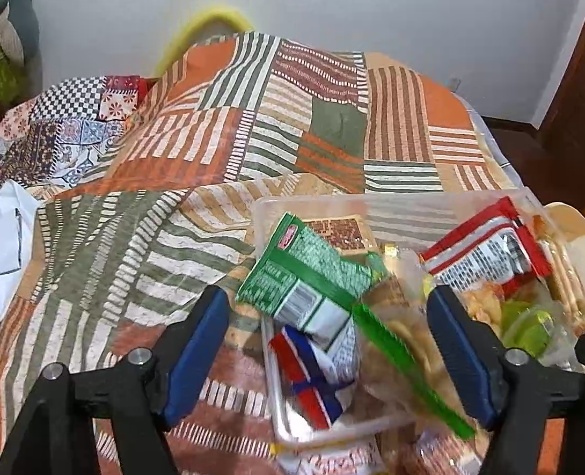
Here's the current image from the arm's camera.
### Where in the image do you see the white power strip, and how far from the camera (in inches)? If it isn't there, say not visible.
not visible

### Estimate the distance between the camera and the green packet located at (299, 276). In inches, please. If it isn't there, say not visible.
6.4

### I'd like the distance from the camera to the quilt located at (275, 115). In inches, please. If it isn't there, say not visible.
18.5

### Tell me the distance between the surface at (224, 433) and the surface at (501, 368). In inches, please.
7.3

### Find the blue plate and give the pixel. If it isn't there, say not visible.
not visible

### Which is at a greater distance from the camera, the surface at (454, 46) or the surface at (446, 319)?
surface at (454, 46)

